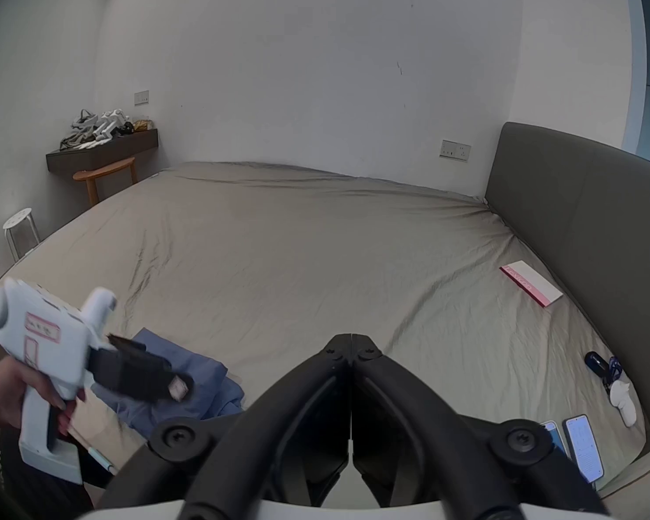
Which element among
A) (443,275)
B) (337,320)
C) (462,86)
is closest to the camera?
(337,320)

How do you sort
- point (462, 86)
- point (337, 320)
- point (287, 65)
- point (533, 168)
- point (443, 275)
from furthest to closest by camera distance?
point (287, 65) → point (462, 86) → point (533, 168) → point (443, 275) → point (337, 320)

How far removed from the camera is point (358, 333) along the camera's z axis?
49.1 centimetres

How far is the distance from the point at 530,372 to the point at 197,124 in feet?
6.466

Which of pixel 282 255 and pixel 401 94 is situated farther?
pixel 401 94

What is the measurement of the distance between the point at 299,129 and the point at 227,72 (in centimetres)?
60.2

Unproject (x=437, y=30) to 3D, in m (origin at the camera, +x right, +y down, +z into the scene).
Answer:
(0.558, -1.198, 0.818)

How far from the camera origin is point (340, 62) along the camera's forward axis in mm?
1032

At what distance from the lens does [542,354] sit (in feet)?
1.312

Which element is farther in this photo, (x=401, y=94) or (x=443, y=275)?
(x=401, y=94)

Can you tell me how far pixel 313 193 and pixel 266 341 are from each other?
782 millimetres

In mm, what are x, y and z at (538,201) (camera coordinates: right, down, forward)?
(871, -220, 740)

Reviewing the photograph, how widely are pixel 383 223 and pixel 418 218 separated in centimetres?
18.4

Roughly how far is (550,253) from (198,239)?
1235mm

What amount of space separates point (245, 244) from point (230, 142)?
40.16 inches

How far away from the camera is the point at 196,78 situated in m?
1.171

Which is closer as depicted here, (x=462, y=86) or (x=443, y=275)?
(x=443, y=275)

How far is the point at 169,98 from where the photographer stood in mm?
1262

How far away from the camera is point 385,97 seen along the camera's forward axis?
1102 millimetres

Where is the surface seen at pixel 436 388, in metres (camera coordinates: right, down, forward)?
(0.190, 0.236, 0.381)

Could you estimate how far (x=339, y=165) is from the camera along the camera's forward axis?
4.489 ft

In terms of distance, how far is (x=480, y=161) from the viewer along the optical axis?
1.180 m

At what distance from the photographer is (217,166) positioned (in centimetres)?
136.6
